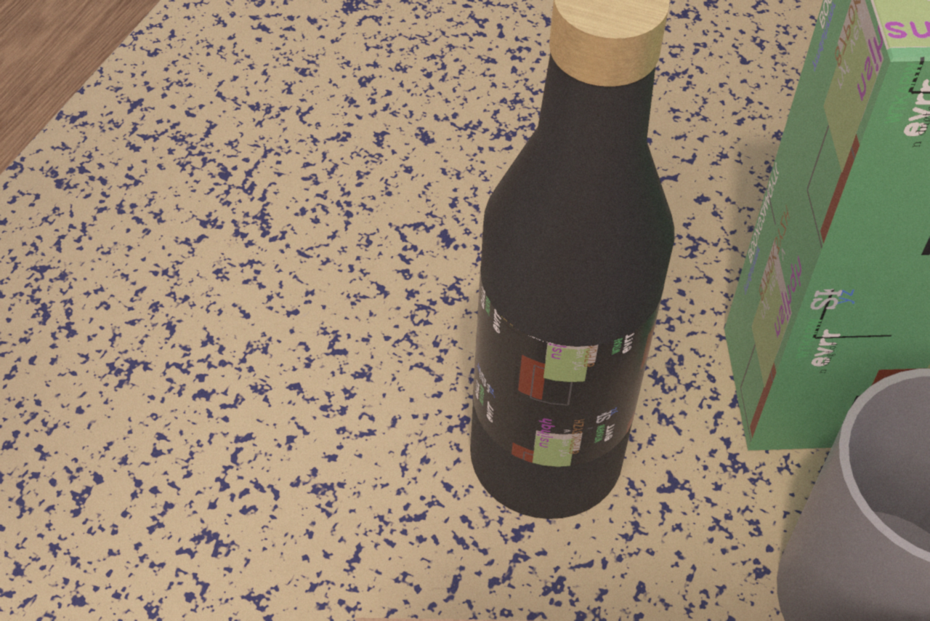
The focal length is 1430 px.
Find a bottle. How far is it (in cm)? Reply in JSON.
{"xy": [572, 270], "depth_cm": 42.3}
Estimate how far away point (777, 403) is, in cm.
53.2
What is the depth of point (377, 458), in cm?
55.4
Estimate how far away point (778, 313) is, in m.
0.510
